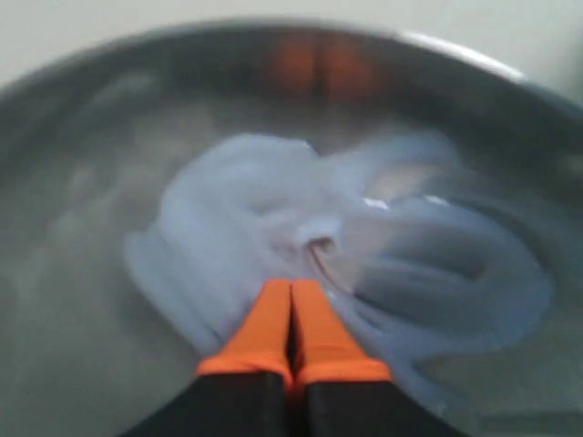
* **the surface at (x=96, y=25) observed depth:** 11.0 centimetres
* **the surface at (x=526, y=62) observed depth:** 10.7 centimetres
* **camera-to-surface at (x=235, y=342) distance:** 8.5 centimetres
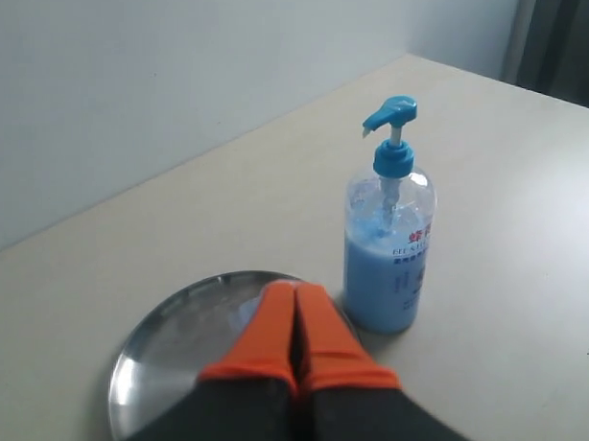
* **the plate seen at (x=162, y=356) observed depth:** 50.9 centimetres
* **the surface at (x=484, y=279) observed depth:** 57.3 centimetres
* **camera-to-bottle seen at (x=389, y=268) distance:** 45.9 centimetres
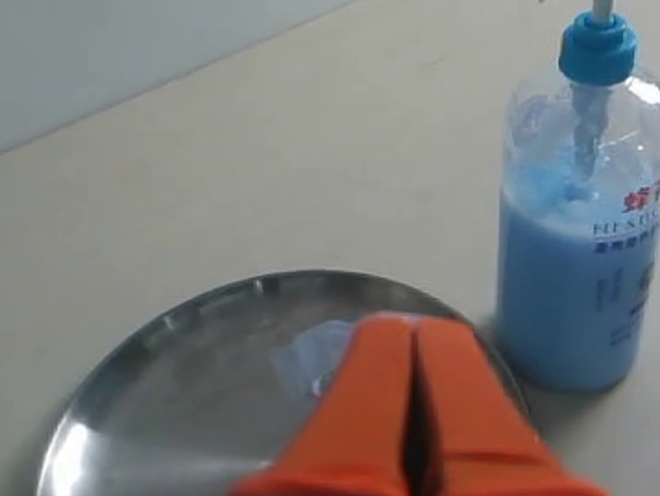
* **the surface at (x=463, y=439) observed depth:** 8.9 centimetres
* **the surface at (x=176, y=12) observed depth:** 75.5 centimetres
* **camera-to-steel plate seen at (x=139, y=467) distance:** 50.3 centimetres
